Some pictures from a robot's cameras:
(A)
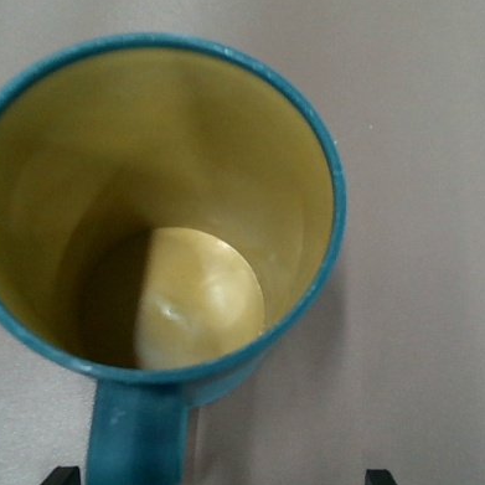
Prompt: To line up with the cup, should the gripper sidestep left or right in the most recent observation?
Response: Left

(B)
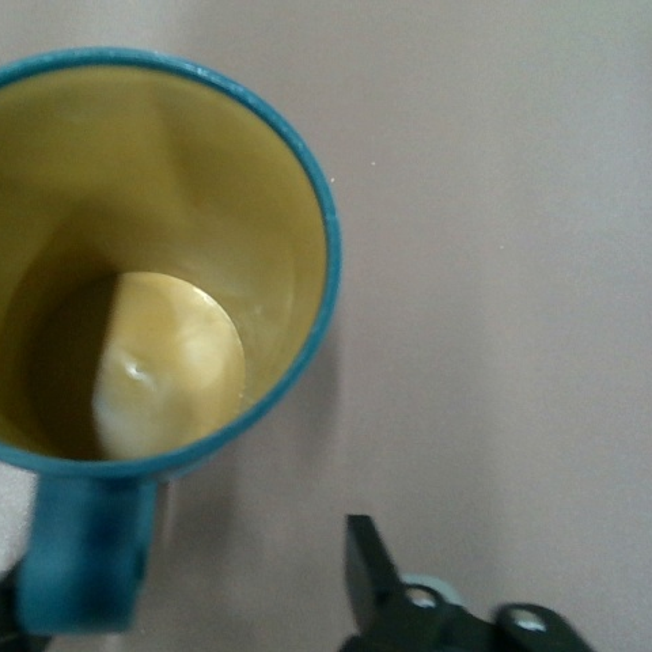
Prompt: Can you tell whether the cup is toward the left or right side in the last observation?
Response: Left

